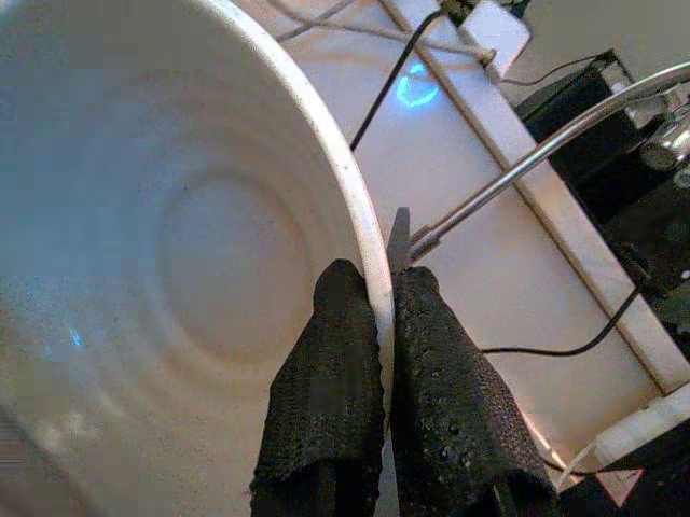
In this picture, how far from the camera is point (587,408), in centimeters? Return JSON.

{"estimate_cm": 58.2}

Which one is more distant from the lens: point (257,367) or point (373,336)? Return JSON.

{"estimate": "point (257,367)"}

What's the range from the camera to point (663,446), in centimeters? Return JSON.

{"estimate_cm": 44.5}

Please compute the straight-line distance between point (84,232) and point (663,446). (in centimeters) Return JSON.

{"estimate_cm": 55.6}

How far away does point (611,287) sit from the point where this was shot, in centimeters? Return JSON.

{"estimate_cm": 50.9}

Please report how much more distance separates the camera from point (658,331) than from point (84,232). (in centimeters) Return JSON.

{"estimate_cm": 37.9}

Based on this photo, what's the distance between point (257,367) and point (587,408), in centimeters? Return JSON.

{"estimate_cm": 58.8}

